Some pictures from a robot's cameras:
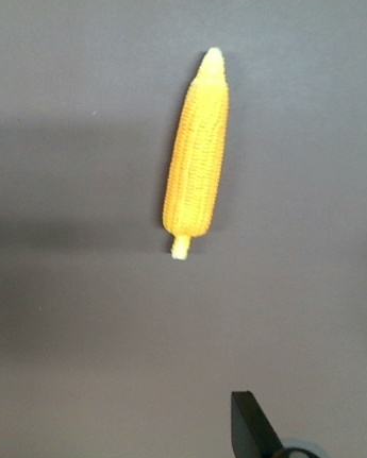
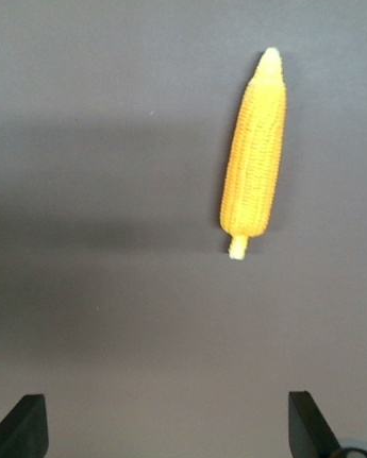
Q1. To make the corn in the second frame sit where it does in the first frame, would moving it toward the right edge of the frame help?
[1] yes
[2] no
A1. 2

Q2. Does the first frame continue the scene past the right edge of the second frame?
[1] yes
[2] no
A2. 1

